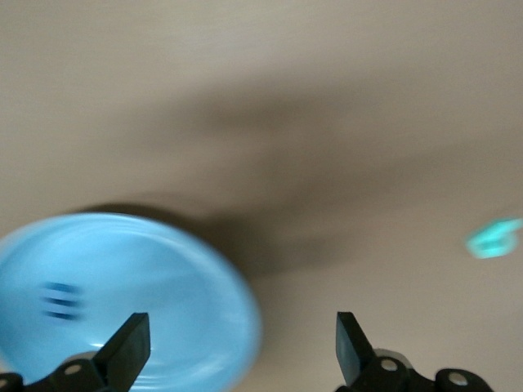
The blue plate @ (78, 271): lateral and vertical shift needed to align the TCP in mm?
left: 130; up: 1
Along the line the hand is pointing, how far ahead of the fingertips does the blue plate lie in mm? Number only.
74
